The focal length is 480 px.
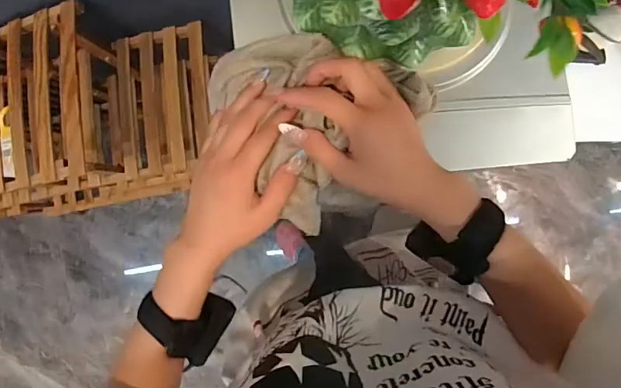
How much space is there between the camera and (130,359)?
37.4cm

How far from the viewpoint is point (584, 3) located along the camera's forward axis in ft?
0.666

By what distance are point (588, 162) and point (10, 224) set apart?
183.5 cm

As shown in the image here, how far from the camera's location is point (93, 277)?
1.338m

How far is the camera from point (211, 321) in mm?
431

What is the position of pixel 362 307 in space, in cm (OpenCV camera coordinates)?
(3.8, 8.3, 34.3)

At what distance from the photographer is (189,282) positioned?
15.25 inches

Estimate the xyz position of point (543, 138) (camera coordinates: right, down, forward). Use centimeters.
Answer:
(21.8, -5.8, 41.2)

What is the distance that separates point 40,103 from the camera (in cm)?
55.7

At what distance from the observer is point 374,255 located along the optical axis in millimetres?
470

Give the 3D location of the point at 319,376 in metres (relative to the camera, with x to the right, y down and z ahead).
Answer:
(0.005, 0.113, 0.281)

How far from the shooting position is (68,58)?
21.67 inches

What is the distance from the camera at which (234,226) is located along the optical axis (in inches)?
15.32
